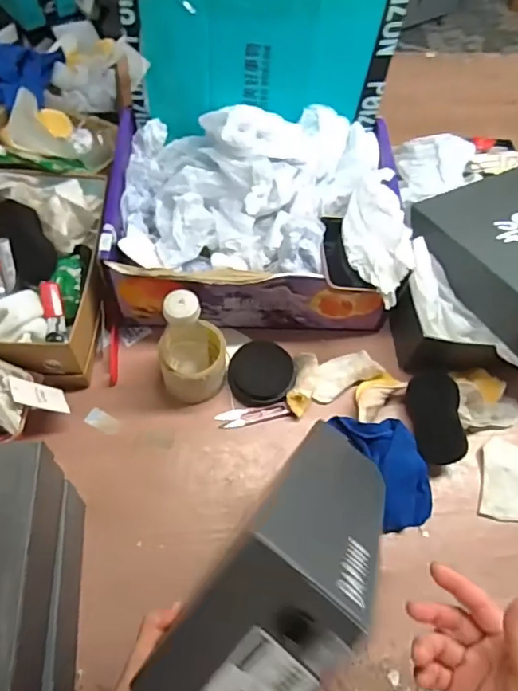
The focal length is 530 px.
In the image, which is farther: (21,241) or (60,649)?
(21,241)

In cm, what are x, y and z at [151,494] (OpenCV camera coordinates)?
(-13.8, 19.3, 66.8)

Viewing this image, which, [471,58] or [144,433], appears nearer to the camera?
[144,433]

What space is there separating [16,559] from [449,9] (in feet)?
8.944

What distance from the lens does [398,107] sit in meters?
1.166

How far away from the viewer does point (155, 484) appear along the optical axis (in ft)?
2.215

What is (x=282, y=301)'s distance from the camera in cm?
72.3

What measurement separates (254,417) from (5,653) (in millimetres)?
400

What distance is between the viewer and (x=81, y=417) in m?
0.710

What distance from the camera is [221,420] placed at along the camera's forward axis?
730mm

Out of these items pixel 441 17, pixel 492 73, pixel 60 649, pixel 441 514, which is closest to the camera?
pixel 60 649

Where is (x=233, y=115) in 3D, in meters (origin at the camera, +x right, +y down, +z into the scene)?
(-0.034, -0.299, 0.703)

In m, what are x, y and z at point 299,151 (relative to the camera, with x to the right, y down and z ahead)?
(0.056, -0.273, 0.760)

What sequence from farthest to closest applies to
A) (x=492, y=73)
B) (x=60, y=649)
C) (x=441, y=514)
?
(x=492, y=73)
(x=441, y=514)
(x=60, y=649)

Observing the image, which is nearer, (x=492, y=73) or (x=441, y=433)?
(x=441, y=433)

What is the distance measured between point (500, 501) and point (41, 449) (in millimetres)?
567

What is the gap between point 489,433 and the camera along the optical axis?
2.445 ft

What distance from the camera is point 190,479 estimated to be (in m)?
0.682

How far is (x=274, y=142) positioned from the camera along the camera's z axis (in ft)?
2.437

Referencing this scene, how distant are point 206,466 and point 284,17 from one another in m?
0.585

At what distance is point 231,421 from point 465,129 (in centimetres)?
84.6

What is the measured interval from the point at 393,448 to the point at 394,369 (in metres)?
0.146

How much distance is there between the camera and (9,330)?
2.142ft
